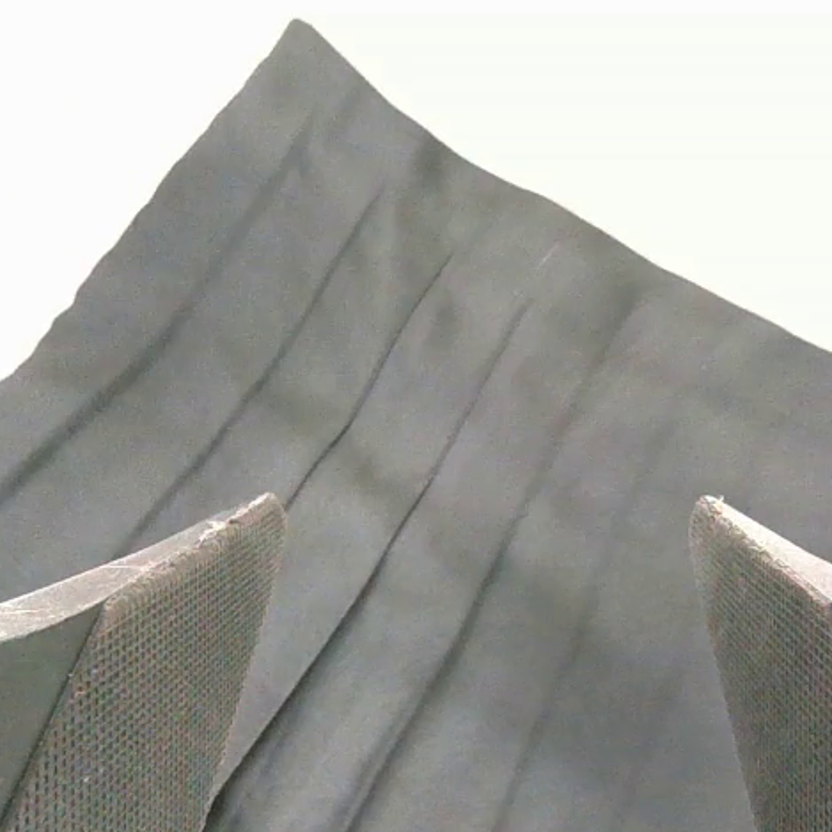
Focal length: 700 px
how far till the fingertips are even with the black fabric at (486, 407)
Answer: 0.129 m
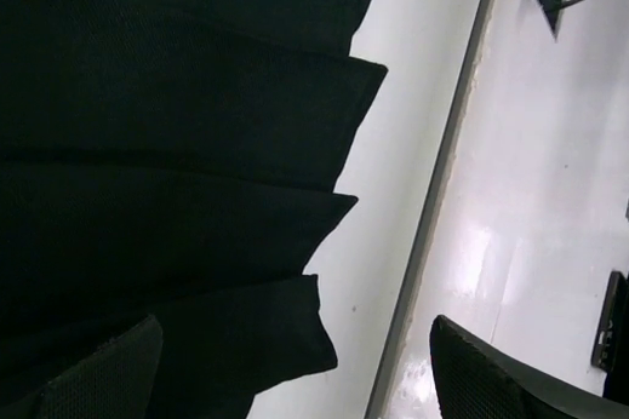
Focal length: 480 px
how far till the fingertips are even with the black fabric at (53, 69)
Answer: 0.083 m
